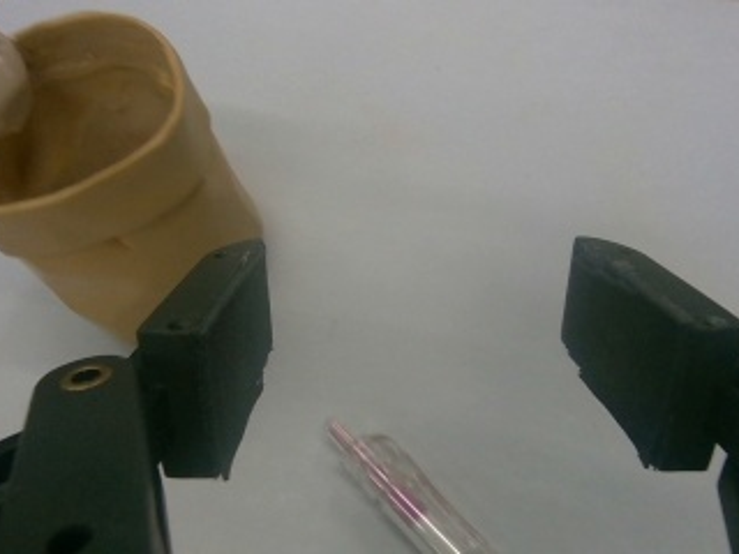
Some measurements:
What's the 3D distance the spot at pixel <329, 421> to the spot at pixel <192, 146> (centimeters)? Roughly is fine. 9
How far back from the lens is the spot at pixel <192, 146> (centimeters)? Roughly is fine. 13
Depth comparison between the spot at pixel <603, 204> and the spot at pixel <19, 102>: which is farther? spot at pixel <603, 204>
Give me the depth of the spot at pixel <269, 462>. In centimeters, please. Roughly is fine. 15
